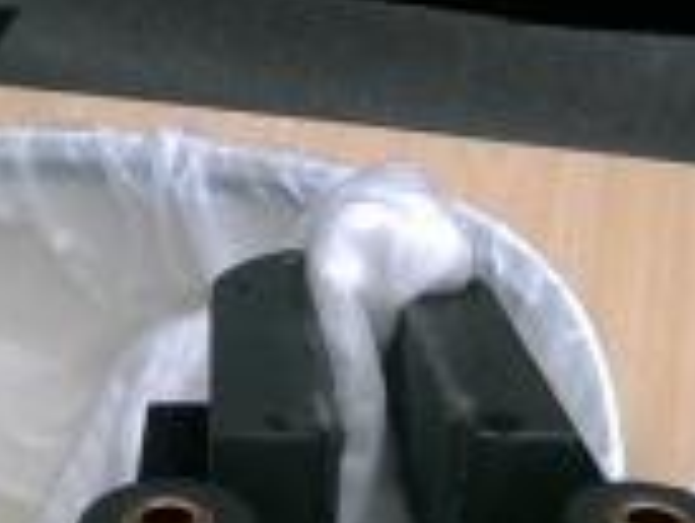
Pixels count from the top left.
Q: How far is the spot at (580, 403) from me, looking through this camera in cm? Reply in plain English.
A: I'd say 20.4 centimetres.
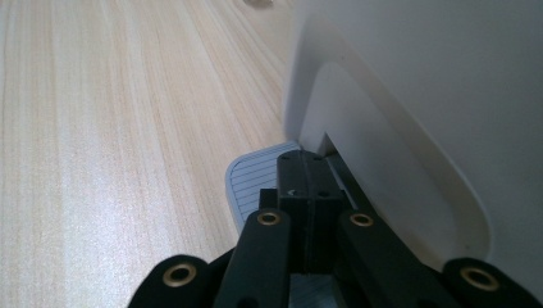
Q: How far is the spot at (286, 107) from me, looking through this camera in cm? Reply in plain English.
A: I'd say 12.2 centimetres.
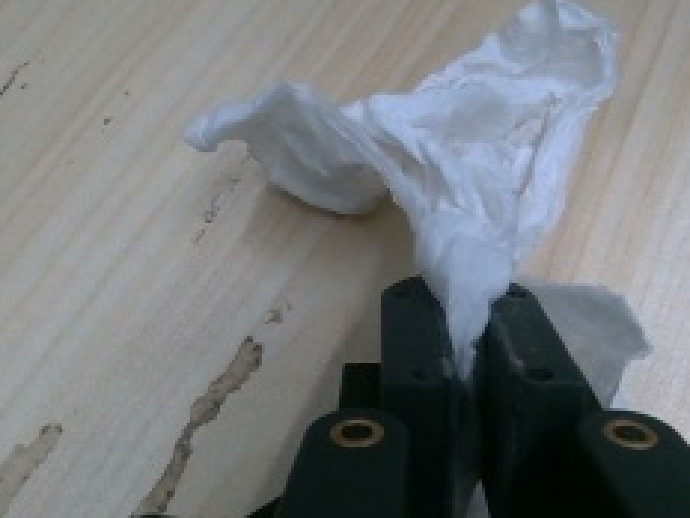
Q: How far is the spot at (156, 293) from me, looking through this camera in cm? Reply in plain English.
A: I'd say 12.7 centimetres.
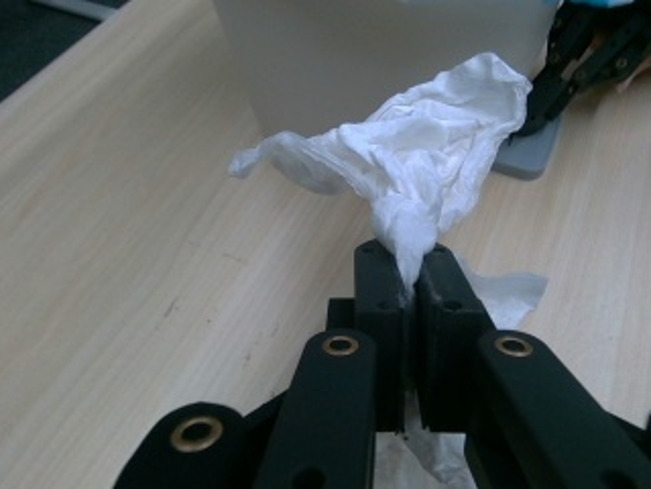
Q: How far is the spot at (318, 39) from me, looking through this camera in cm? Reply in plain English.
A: I'd say 20.6 centimetres.
